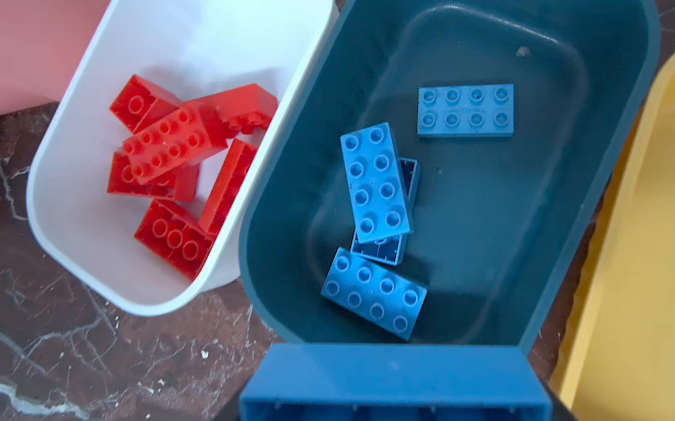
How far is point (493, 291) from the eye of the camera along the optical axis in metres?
0.219

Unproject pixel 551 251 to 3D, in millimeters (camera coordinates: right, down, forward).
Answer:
(108, 20, 166)

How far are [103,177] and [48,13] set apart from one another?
0.368 ft

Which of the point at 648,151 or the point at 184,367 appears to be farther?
the point at 184,367

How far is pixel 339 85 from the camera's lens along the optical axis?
0.226 metres

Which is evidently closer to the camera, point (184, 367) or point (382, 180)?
point (382, 180)

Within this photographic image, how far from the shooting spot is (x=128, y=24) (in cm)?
27.9

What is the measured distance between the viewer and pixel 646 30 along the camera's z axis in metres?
0.147

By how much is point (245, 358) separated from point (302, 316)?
0.300 ft

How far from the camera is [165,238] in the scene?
29.0 centimetres

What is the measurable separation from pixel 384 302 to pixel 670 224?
178 millimetres

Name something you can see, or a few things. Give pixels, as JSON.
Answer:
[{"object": "blue lego", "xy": [394, 420]}]

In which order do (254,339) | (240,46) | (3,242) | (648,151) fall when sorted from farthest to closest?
(3,242) > (240,46) > (254,339) > (648,151)

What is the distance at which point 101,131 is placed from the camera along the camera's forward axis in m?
0.299

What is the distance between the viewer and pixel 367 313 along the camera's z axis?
0.229 meters

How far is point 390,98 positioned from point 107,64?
0.207m

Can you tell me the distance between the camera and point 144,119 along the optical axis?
0.909 feet

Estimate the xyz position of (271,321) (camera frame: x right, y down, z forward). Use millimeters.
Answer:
(-33, 55, 203)
